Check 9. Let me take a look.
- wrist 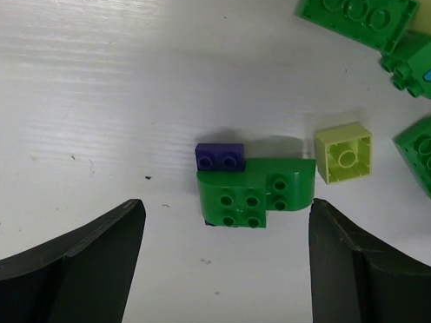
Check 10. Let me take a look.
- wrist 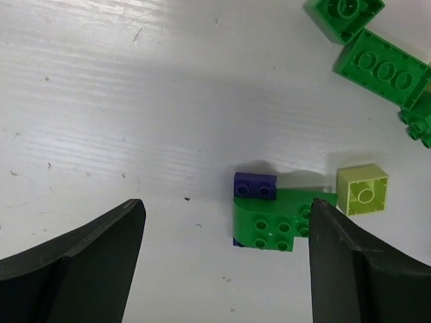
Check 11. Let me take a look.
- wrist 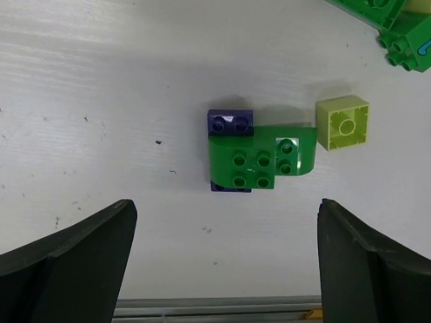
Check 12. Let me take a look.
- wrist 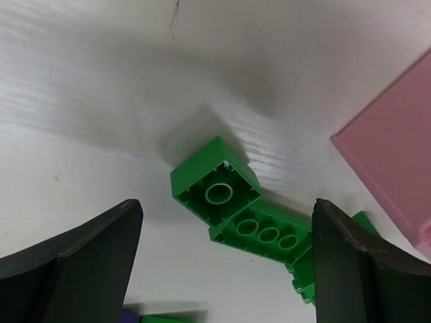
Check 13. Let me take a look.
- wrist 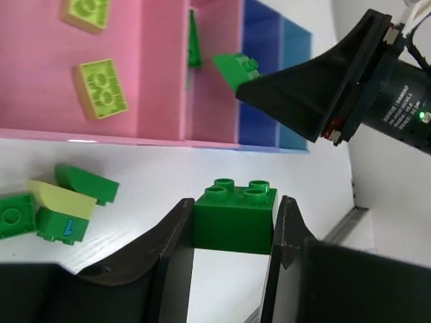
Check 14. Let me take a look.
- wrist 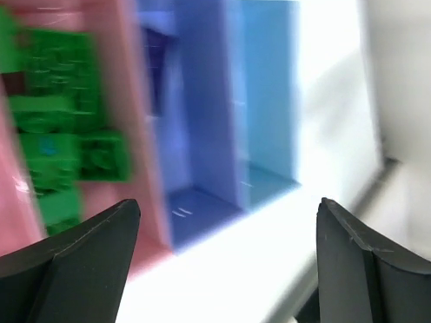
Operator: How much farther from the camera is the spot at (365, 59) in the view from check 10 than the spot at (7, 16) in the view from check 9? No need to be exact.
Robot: 4 centimetres
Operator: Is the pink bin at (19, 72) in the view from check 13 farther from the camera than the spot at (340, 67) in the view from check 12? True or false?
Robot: true
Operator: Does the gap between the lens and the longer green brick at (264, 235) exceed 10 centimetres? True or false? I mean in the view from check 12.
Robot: true
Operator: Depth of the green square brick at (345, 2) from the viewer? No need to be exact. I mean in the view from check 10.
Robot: about 20 centimetres
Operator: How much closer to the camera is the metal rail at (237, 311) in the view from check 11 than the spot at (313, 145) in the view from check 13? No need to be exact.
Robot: 27 centimetres
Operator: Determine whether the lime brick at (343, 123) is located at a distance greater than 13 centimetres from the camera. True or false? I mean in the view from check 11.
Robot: true
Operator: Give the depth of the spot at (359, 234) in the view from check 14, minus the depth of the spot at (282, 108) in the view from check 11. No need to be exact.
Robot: -15 centimetres
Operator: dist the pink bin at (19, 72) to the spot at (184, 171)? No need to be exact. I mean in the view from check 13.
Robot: about 19 centimetres
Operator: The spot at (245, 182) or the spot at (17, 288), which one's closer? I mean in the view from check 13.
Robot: the spot at (17, 288)
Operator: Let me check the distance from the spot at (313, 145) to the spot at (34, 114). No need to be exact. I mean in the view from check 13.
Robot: about 47 centimetres
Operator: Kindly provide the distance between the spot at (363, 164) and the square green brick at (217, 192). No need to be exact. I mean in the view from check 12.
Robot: about 7 centimetres
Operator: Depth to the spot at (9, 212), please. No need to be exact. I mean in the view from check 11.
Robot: about 25 centimetres
